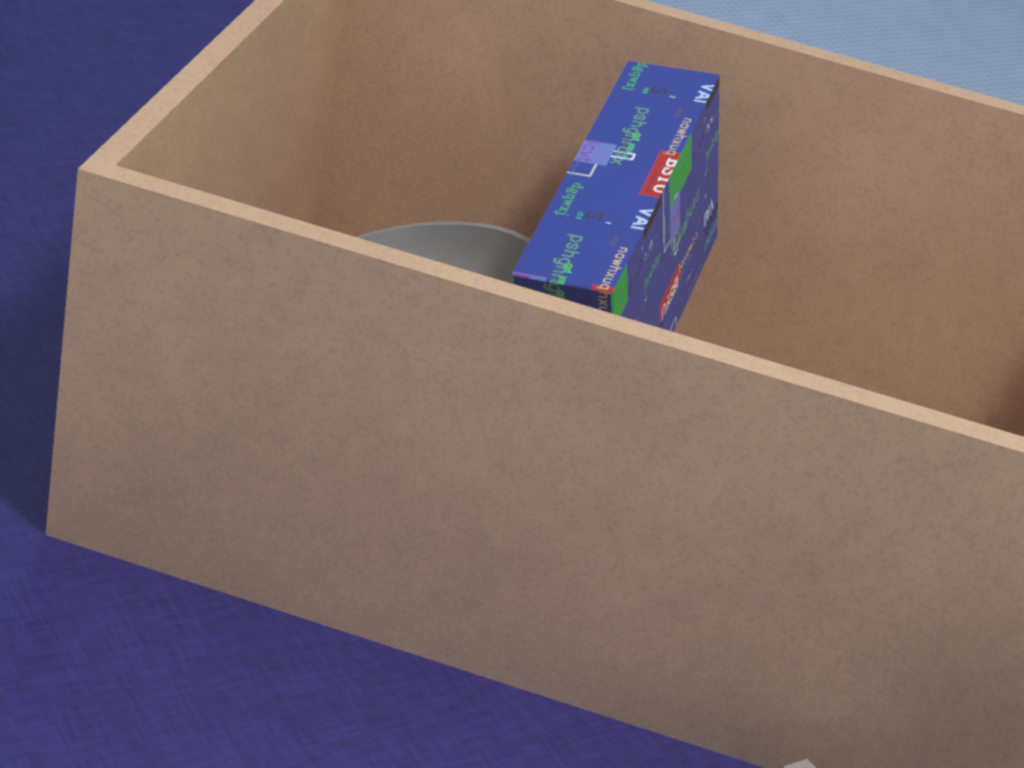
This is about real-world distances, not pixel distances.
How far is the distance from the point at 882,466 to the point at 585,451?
0.358ft

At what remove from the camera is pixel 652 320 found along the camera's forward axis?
1002 millimetres

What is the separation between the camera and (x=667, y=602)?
0.878 metres

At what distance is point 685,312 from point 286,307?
0.335 m

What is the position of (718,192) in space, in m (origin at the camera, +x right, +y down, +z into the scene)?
(0.099, -0.092, 1.112)

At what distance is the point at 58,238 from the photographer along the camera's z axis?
1142 mm

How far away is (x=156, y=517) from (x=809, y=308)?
36.3cm

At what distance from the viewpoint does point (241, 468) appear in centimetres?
90.2

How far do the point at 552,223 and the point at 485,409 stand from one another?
0.430 ft

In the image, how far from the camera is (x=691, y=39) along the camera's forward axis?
107.7 centimetres

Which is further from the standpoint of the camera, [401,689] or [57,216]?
[57,216]

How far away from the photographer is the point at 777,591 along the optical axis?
0.862 metres

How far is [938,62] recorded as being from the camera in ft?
12.133

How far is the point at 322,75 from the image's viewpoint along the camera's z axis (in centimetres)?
111.4

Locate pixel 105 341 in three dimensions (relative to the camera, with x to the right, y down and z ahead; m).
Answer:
(-0.156, -0.016, 0.890)

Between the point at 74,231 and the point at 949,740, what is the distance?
1.249 feet

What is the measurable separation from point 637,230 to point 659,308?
6.4 cm

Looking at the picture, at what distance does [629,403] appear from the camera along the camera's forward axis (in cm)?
84.0

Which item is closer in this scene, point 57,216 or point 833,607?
point 833,607

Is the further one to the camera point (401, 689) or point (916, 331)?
point (916, 331)

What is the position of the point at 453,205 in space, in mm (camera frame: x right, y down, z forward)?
(-29, -89, 1154)
